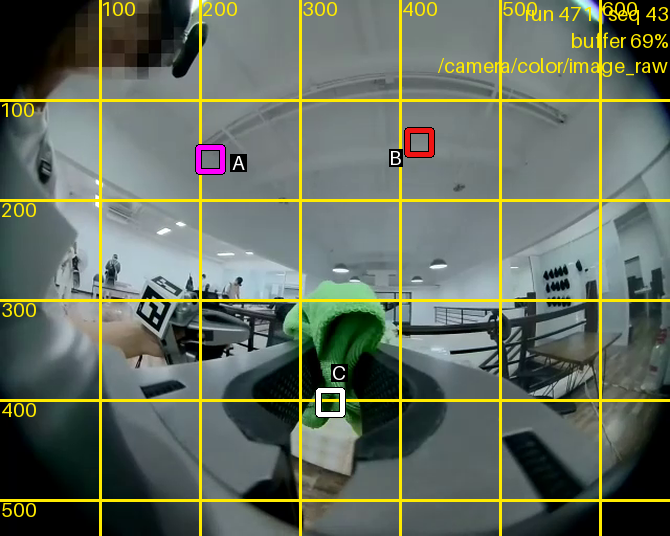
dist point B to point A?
I'd say 3.55 meters.

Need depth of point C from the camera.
About 0.09 meters from the camera.

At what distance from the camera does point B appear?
That's 2.03 meters.

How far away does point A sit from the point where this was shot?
2.04 meters from the camera.

